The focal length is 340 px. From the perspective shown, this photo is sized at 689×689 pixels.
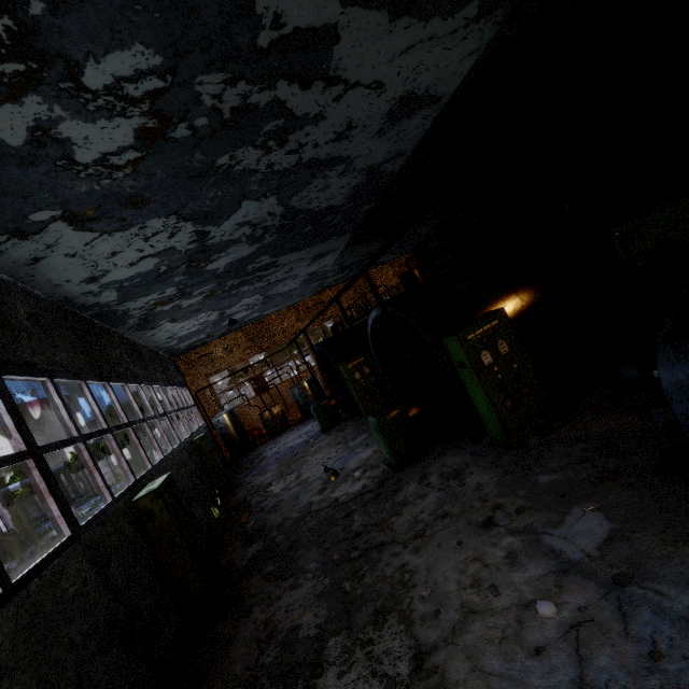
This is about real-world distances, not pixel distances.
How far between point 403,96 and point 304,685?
910 centimetres

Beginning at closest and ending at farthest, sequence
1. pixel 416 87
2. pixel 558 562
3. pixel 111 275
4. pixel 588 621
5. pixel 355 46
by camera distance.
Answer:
pixel 588 621 < pixel 558 562 < pixel 355 46 < pixel 416 87 < pixel 111 275

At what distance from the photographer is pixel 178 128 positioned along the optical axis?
4684mm

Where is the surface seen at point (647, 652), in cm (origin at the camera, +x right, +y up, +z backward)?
(242, -246, -275)

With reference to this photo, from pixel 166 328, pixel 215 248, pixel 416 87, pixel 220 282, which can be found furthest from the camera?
pixel 166 328

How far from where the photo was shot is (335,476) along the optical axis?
9469 mm

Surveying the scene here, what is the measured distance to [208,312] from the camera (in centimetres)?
1445

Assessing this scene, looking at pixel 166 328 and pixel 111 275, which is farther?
pixel 166 328

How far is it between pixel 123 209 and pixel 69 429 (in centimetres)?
371

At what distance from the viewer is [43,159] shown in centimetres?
416

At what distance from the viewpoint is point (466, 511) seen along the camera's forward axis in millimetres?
5484

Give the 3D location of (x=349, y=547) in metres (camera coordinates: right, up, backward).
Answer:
(0.09, -3.60, -6.11)

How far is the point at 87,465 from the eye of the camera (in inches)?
221

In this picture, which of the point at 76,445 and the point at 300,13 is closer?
the point at 300,13

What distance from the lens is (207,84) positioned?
14.0 feet

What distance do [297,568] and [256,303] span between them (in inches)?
511

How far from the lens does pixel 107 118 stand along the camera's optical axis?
13.3 ft

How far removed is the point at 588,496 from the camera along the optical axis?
4570mm

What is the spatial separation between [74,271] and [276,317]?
51.9 feet

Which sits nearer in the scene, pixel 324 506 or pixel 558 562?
pixel 558 562

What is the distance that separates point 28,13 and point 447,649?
274 inches

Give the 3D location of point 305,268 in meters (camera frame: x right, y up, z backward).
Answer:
(-1.74, 3.36, -15.27)

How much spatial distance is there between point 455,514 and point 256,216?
24.6 feet
